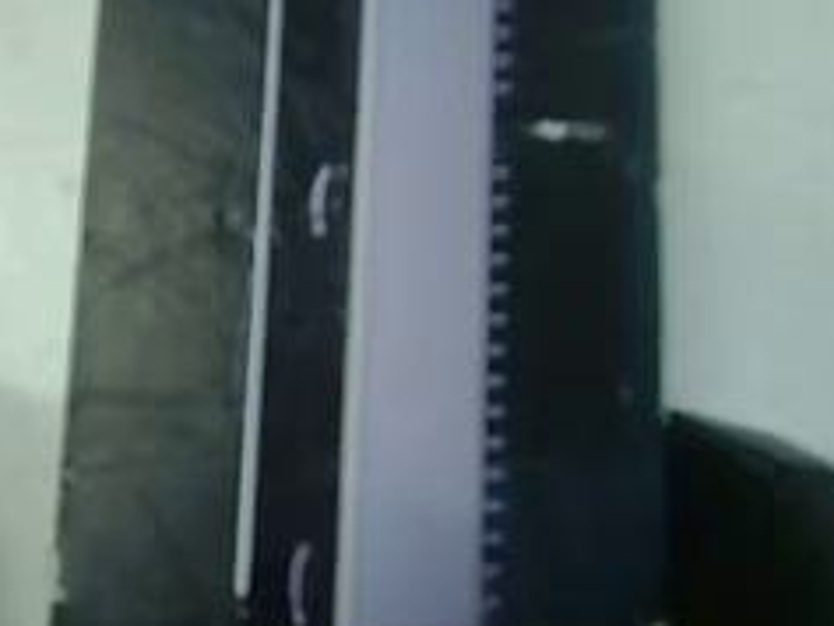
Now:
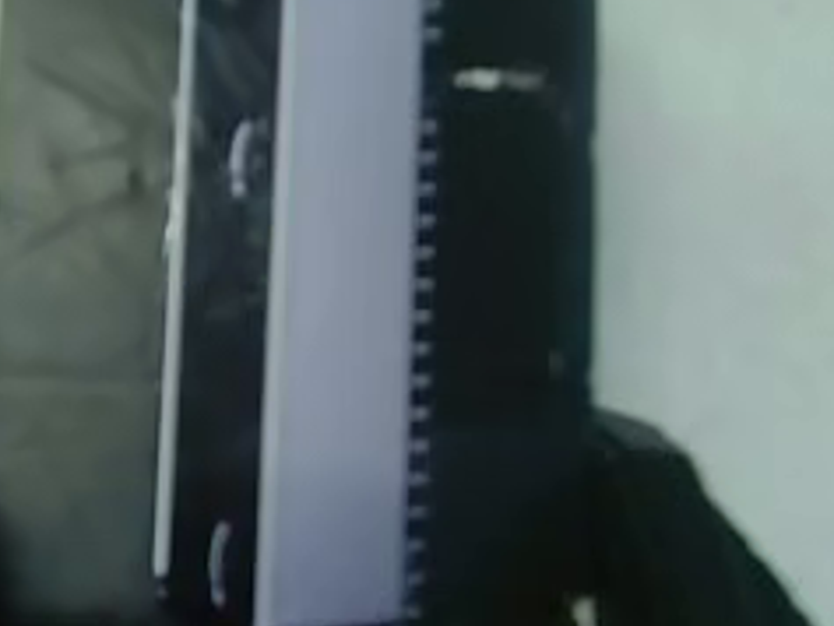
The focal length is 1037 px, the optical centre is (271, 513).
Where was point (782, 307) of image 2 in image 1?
out of view
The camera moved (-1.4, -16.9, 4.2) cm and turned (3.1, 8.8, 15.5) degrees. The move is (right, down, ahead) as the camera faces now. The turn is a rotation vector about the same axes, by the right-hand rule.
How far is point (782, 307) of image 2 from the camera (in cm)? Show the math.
In image 1: out of view, so can't triangulate
Depth by eye ≈ 13.3 cm
